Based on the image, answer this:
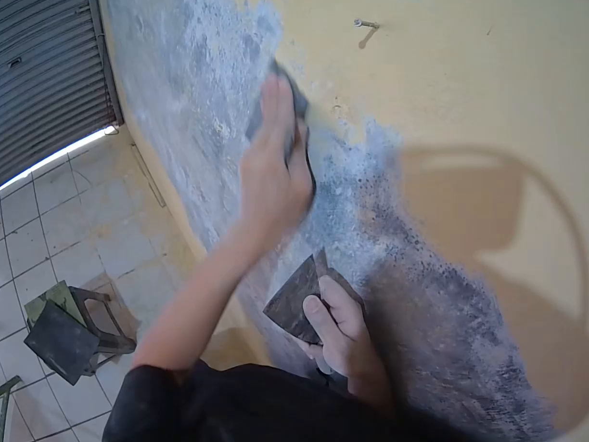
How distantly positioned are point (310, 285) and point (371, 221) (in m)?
0.09

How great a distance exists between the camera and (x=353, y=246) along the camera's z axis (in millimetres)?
319

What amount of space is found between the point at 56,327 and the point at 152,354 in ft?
2.82

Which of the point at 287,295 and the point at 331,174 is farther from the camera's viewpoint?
the point at 331,174

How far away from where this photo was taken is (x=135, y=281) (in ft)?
4.38

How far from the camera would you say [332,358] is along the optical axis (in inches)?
11.52

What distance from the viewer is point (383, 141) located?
0.729 ft

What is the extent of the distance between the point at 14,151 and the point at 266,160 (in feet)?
6.24

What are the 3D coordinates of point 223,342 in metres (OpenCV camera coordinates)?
(-0.325, 0.583, 1.306)

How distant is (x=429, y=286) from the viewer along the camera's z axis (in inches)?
9.58

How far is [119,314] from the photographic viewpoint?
4.066 ft

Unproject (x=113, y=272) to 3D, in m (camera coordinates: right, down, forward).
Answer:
(-0.948, 0.273, 1.335)

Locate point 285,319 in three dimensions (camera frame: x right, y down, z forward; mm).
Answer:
(-7, 93, 272)

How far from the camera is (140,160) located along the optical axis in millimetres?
1635

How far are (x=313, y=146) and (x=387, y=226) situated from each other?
110mm

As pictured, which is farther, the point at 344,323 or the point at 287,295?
the point at 344,323

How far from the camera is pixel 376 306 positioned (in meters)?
0.32

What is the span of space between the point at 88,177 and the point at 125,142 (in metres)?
0.34

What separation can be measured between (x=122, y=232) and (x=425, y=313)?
159.3 centimetres

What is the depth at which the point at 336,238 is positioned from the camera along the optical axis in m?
0.34
